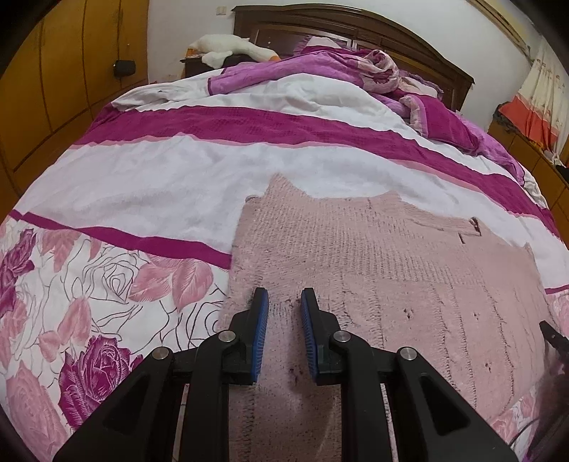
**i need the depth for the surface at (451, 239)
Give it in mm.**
196

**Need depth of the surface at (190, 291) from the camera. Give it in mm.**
132

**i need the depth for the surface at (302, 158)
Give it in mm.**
244

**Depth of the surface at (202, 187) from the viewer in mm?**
196

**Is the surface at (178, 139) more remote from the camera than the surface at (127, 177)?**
yes

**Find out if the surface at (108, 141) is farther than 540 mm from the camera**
no

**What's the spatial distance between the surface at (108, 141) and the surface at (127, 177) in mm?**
201

